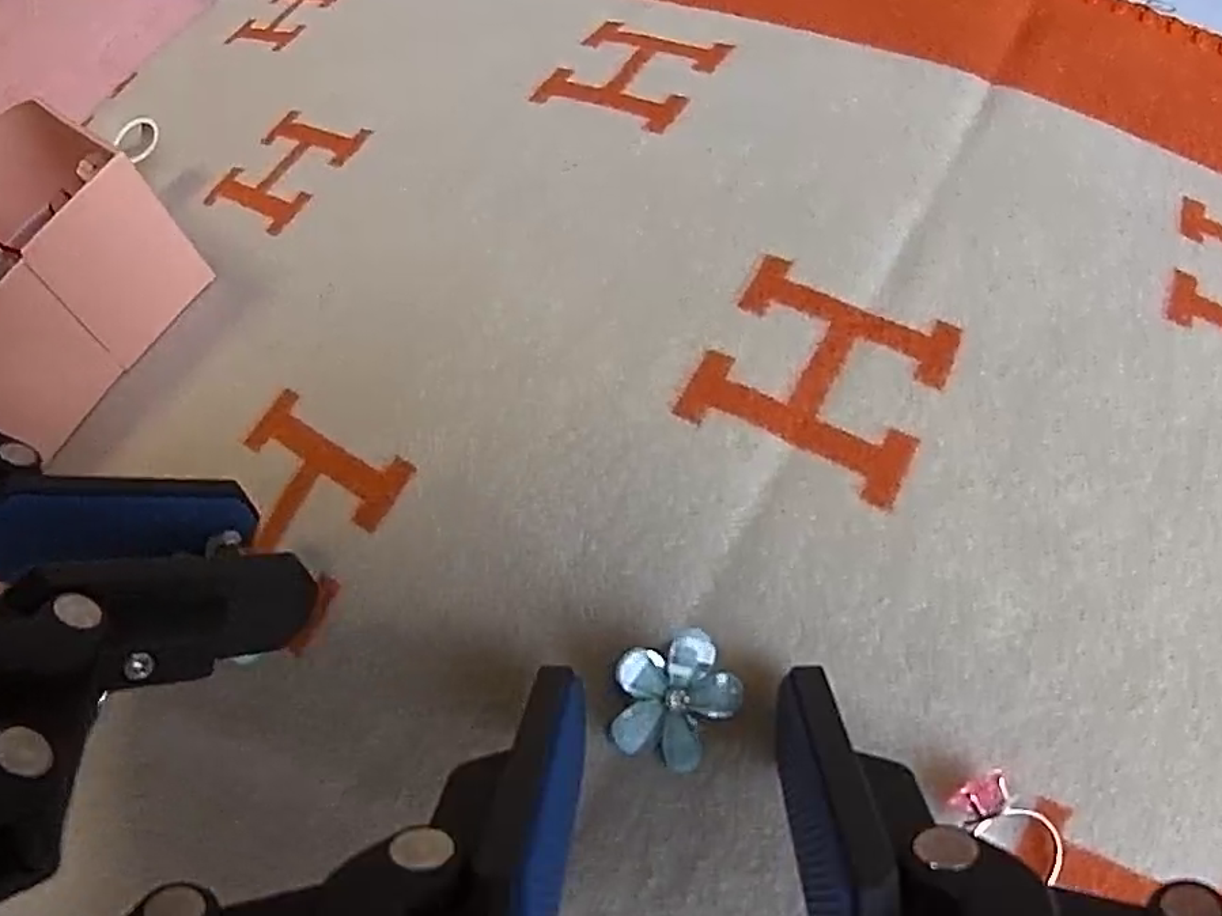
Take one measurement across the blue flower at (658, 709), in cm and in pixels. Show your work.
Real span ≈ 2.3 cm
Opposite edges: (625, 754), (712, 641)
Span in the image = √((712 − 625)² + (754 − 641)²) = 143 px
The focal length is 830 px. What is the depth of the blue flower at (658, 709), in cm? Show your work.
Depth = focal length × real span / span in the image = 830 × 2.3 / 143 = 13.3 cm
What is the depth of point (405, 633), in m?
0.143
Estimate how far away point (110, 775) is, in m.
0.135
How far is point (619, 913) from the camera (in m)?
0.116
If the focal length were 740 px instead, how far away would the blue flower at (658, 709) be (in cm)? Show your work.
Depth = focal length × real span / span in the image = 740 × 2.3 / 143 = 11.9 cm
